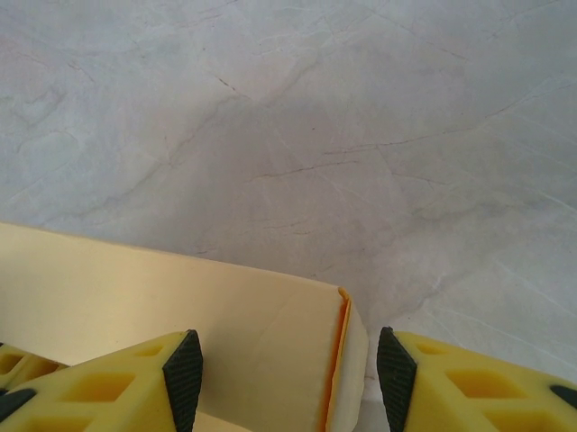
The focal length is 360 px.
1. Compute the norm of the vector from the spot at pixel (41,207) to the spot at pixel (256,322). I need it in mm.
323 mm.
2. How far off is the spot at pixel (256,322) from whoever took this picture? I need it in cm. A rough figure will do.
9 cm.
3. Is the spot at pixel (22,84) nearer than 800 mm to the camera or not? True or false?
True.
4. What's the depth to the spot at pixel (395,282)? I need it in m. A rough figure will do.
0.17 m.
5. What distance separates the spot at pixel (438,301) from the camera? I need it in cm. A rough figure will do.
16 cm.
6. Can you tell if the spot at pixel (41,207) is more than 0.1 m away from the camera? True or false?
True.
